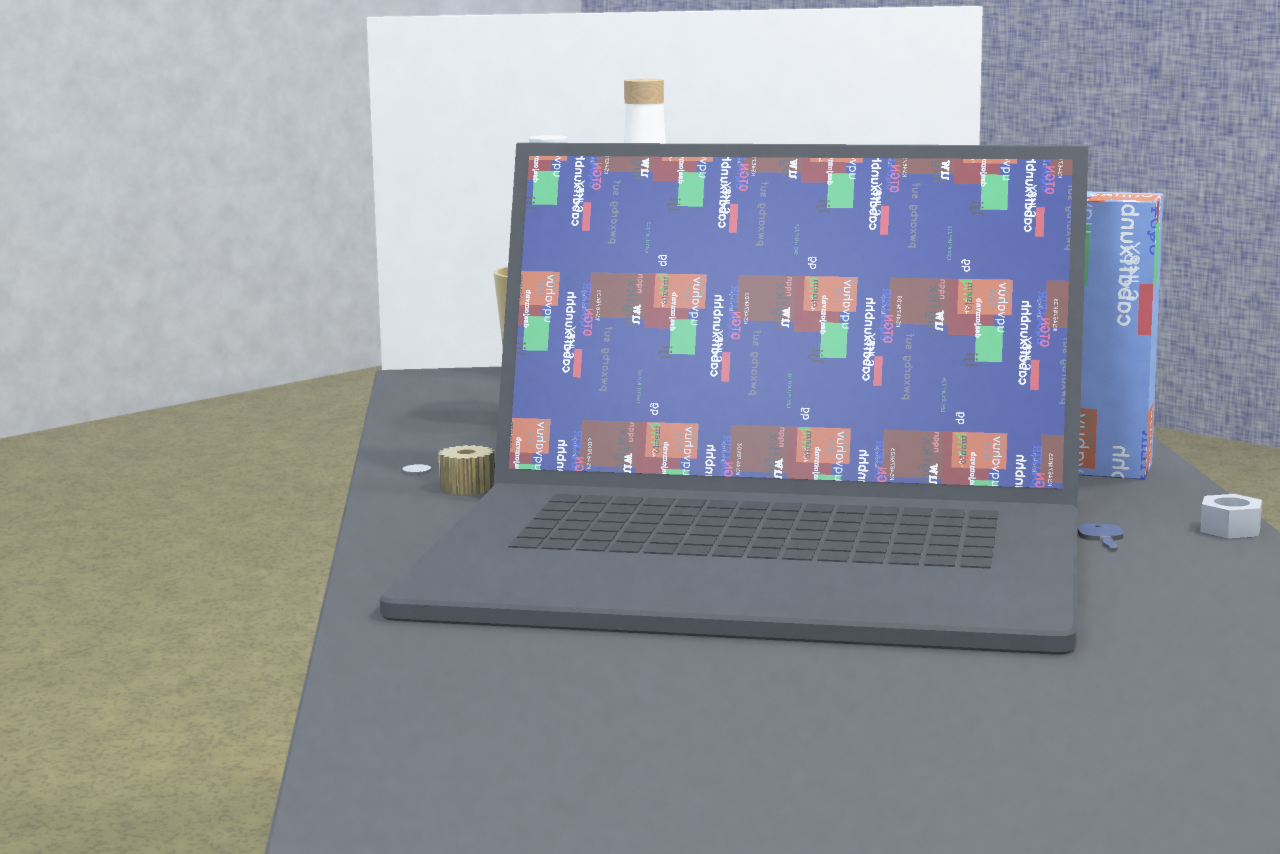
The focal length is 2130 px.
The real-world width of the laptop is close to 35 centimetres.
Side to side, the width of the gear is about 3 centimetres.
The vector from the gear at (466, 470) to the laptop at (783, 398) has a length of 20 centimetres.
